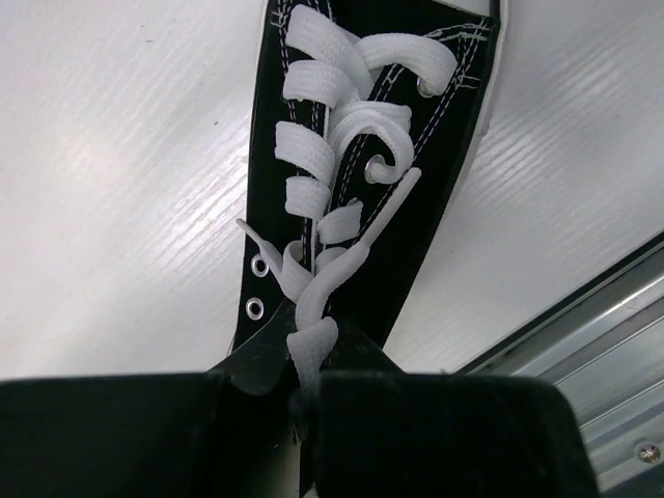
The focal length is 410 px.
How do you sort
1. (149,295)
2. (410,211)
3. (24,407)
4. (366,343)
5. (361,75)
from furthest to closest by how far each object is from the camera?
(149,295), (410,211), (361,75), (366,343), (24,407)

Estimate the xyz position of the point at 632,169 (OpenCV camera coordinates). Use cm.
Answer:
(12.1, -3.5, 16.3)

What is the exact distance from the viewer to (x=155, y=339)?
0.213 metres

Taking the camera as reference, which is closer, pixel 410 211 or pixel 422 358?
pixel 410 211

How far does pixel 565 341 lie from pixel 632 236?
5.5cm

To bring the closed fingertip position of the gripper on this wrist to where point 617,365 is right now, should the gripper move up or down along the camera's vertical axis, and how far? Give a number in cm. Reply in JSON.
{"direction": "down", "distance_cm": 3.6}

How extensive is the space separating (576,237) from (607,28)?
0.263 ft

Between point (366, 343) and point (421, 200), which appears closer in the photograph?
point (366, 343)

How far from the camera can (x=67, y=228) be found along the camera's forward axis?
0.199 metres

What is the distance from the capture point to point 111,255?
201 millimetres

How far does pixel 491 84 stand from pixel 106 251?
0.629 ft

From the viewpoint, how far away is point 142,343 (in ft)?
0.706

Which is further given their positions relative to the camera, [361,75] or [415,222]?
[415,222]

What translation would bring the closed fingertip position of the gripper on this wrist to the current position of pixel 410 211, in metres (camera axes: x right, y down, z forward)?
(0.033, -0.032, -0.002)

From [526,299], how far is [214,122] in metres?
0.160

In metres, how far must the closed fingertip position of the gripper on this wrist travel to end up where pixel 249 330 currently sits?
0.041

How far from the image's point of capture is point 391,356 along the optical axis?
201 millimetres

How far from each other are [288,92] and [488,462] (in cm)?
11.4

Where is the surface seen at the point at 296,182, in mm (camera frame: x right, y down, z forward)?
(-11, -21, 117)

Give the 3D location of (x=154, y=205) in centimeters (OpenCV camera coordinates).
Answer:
(-8.5, -2.3, 19.1)

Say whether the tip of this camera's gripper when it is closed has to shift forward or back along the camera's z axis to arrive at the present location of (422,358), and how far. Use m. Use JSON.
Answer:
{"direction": "forward", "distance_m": 0.050}

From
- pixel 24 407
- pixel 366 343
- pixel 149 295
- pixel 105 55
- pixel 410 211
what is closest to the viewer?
pixel 24 407

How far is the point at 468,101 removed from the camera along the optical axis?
14.3 cm

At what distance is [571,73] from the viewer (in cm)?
15.5

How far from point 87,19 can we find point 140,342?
0.502ft

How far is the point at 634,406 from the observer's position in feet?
0.640

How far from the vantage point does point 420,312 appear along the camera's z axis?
0.192m
